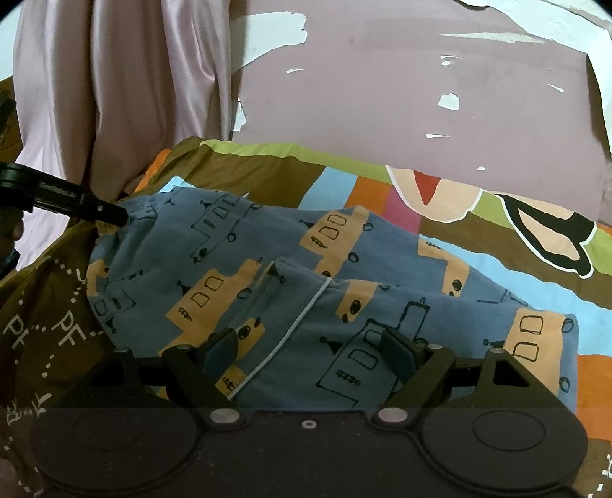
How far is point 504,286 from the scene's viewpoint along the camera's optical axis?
0.609ft

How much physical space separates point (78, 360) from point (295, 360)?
0.538ft

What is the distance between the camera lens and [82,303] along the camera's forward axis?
18.4 centimetres

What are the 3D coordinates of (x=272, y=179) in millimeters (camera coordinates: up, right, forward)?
(100, -43, 332)

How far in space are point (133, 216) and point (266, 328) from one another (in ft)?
0.65

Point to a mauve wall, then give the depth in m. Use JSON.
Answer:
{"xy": [402, 96], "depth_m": 0.318}

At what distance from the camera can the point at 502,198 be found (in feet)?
0.87

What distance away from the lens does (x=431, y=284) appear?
18.7cm

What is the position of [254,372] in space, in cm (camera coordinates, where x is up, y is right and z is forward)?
(-6.0, -3.0, 14.8)

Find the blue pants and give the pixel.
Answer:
(268, 276)

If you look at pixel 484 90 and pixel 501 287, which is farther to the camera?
pixel 484 90

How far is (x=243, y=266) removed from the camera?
21.5cm

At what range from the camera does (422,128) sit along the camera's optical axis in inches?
13.05

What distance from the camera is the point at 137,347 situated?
161 millimetres

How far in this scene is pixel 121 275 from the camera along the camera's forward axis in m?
0.21

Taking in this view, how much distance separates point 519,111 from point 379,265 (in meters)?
0.29

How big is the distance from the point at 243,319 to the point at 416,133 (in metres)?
0.32

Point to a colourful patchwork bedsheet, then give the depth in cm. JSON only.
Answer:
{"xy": [497, 268], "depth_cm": 20.0}

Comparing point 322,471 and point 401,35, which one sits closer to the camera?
point 322,471
